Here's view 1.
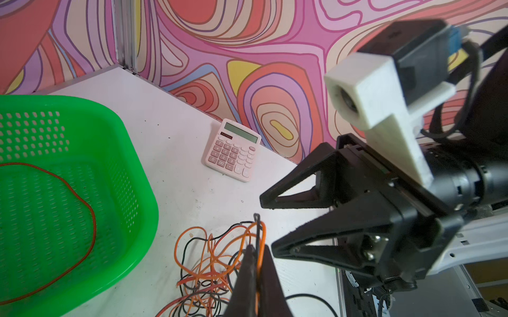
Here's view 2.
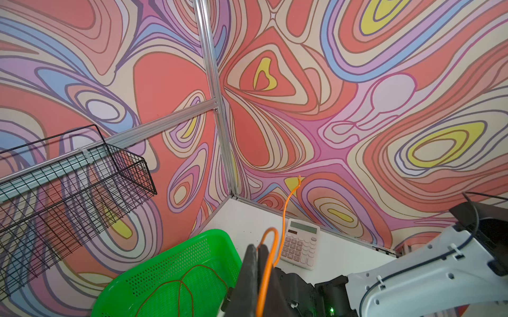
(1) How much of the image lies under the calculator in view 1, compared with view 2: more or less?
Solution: more
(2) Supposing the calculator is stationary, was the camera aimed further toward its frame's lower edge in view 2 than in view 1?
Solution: no
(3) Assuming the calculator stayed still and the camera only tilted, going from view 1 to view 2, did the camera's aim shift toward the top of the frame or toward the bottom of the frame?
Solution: toward the top of the frame
